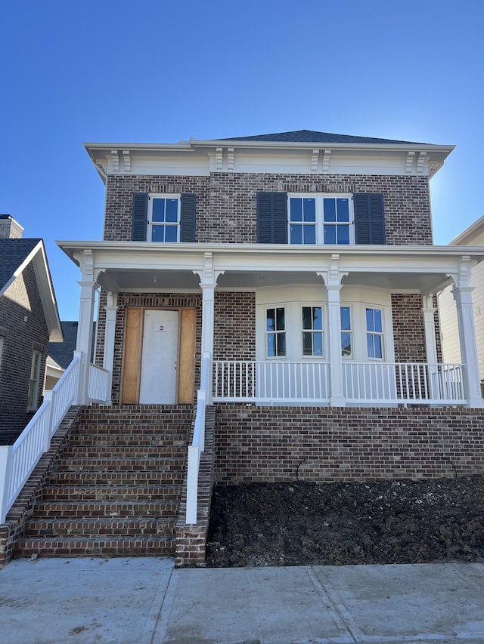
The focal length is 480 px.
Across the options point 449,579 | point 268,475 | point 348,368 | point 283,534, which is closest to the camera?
point 449,579

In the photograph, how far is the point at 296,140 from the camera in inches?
462

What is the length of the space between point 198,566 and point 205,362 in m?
3.83

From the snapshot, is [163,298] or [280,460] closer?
[280,460]

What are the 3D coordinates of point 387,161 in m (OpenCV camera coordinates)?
(3.51, -3.86, 11.63)

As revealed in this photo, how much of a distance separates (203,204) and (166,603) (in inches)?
352

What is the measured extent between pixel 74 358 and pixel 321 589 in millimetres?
5652

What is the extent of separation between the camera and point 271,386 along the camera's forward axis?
8891 mm

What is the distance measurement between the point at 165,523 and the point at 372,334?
6553mm

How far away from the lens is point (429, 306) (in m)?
10.9

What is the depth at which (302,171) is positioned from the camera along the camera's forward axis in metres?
11.5

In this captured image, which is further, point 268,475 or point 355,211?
point 355,211

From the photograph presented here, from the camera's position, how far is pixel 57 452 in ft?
23.0

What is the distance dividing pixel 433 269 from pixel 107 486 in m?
7.06

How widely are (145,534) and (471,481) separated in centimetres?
544

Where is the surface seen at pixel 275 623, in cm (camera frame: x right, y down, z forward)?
(26, 237, 379)

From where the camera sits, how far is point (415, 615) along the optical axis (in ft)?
12.9

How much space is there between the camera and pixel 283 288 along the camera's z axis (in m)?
10.6

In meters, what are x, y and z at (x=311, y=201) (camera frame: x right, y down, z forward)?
(1.65, -2.84, 11.42)

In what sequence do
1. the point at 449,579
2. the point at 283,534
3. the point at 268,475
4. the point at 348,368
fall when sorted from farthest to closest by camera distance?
the point at 348,368, the point at 268,475, the point at 283,534, the point at 449,579

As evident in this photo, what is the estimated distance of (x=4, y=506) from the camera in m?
5.45

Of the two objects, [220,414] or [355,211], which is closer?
[220,414]

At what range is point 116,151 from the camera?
1134cm
